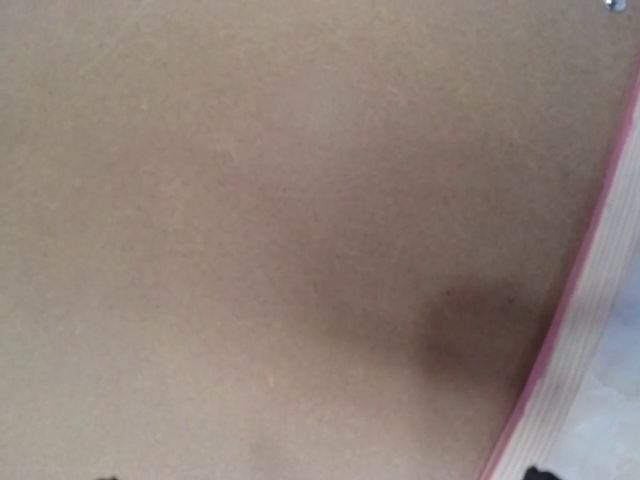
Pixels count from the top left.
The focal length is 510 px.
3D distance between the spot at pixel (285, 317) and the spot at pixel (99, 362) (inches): 2.8
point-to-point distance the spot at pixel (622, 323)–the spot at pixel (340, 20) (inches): 5.4
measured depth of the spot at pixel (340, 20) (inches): 6.0
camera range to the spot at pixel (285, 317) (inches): 6.2
